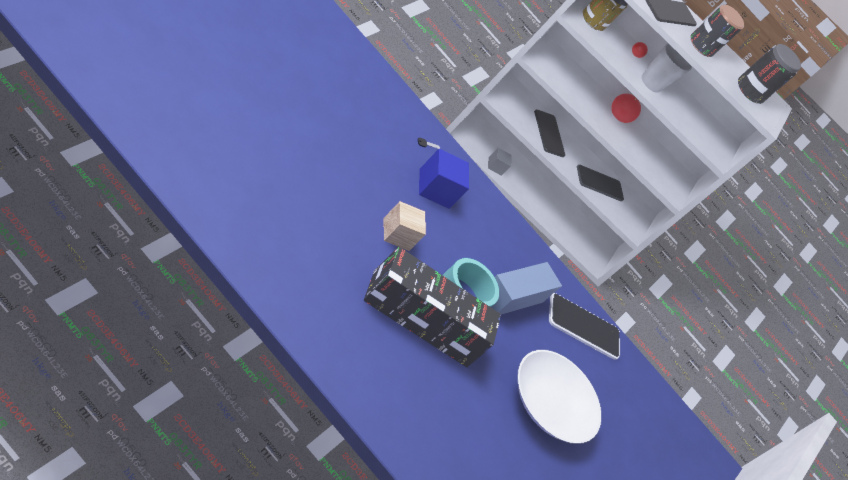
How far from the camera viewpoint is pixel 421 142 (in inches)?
92.88

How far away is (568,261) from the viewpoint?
3.49m

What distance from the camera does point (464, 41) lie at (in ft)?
12.47

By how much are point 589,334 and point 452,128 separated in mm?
1248

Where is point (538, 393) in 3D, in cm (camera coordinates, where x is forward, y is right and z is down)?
(215.6, 18.8, 25.2)

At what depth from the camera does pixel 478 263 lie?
2186mm

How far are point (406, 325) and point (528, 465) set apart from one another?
0.29 meters

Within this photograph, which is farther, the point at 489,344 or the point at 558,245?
the point at 558,245

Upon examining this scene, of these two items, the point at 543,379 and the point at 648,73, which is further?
the point at 648,73

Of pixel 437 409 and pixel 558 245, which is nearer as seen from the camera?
pixel 437 409

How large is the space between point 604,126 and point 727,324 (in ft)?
2.62

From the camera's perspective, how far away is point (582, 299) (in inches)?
93.44

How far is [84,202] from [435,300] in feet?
3.16

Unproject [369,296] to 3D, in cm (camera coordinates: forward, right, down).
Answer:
(204.1, -8.5, 8.8)

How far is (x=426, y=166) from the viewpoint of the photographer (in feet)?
7.53

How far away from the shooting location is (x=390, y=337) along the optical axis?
2.04 meters

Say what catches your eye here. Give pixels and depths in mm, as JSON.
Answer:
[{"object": "box", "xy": [432, 307], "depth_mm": 2028}, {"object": "phone", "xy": [584, 326], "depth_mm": 2318}]

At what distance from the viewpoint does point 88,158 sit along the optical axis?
107.81 inches
